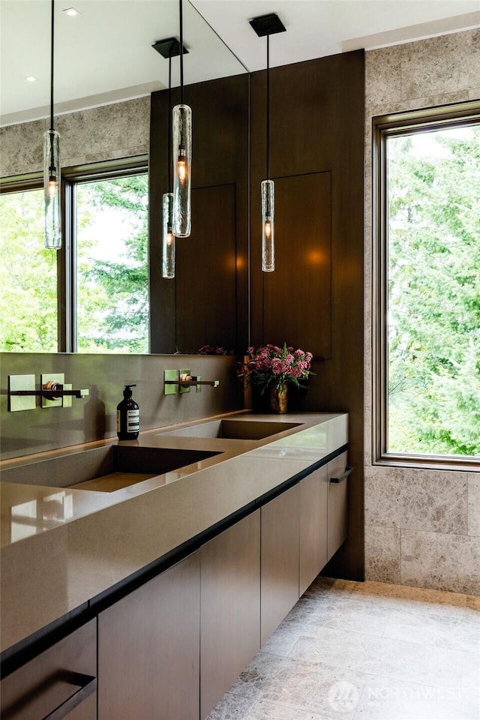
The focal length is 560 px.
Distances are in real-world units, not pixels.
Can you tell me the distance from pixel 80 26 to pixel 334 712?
244cm

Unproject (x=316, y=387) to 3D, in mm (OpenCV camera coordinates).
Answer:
(428, 152, 3115)

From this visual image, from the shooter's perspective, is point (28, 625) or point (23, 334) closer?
point (28, 625)

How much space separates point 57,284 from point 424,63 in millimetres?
2332

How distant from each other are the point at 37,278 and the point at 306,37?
212 centimetres

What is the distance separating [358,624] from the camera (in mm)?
2506

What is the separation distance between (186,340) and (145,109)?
989 mm

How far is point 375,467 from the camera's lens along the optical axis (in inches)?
118

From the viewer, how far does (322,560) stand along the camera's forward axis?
2561 mm

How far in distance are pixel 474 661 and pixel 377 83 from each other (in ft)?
9.11

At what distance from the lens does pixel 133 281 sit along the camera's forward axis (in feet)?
7.09

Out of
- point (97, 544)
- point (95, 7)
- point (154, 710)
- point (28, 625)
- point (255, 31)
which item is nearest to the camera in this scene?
point (28, 625)

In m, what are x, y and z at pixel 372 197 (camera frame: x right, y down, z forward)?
(0.72, -0.88, 3.03)

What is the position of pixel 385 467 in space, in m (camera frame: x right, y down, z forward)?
(0.78, 0.57, 2.98)

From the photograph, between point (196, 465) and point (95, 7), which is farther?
point (95, 7)

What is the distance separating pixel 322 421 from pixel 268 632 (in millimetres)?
972

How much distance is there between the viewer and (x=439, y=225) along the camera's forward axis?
301cm

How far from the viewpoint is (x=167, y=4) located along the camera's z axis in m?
2.38

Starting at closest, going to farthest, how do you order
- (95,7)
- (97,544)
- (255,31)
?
(97,544)
(95,7)
(255,31)

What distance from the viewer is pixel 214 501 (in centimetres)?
148

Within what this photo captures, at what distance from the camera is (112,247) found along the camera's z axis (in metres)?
2.03

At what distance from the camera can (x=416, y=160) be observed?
305 cm

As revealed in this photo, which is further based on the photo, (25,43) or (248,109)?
(248,109)
